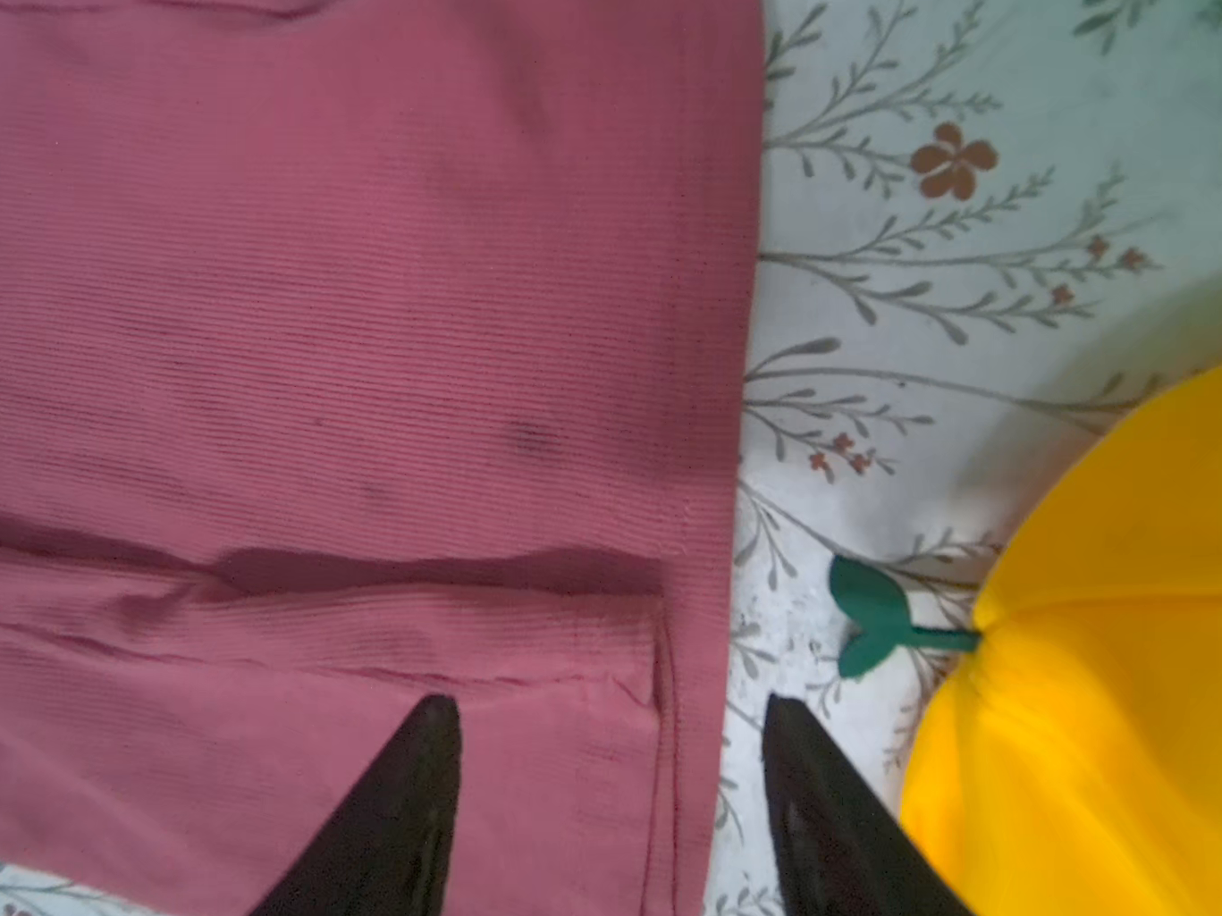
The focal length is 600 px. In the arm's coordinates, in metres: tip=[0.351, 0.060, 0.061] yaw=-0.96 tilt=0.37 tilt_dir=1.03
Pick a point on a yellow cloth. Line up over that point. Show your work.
Yellow cloth: pixel (1192, 760)
Where the gripper would land: (644, 602)
Gap right in the image ~ 0.091 m
Gap up in the image ~ -0.003 m
Image right, in the arm's axes = (cos(yaw), sin(yaw)) = (cos(-0.96), sin(-0.96)) = (0.574, -0.819)
Image up, in the arm's axes = (-sin(yaw), cos(yaw)) = (0.819, 0.574)
Move = gap right * image right + gap up * image up = 0.091 * (0.574, -0.819) + (-0.003) * (0.819, 0.574) = (0.050, -0.076) m
Target = tip + move = (0.351, 0.060) + (0.050, -0.076) = (0.401, -0.016) m
Distance to move = sqrt(0.050**2 + (-0.076)**2) = 0.091 m
Already lined up (within 0.02 m)? 0.091 >= 0.02, so no
